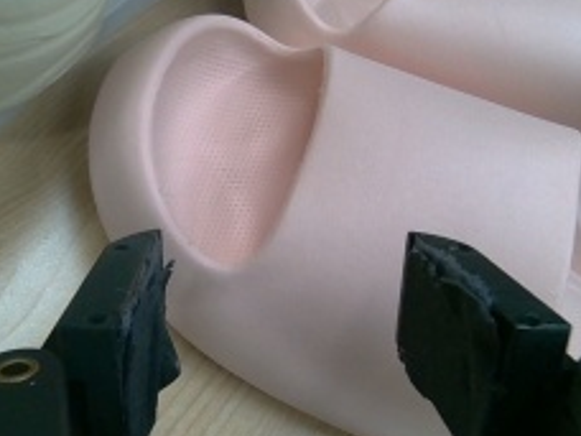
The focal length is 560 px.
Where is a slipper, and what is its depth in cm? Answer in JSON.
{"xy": [279, 151], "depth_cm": 17.4}
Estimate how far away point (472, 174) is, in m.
0.151
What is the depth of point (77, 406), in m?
0.076
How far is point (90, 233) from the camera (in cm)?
17.8
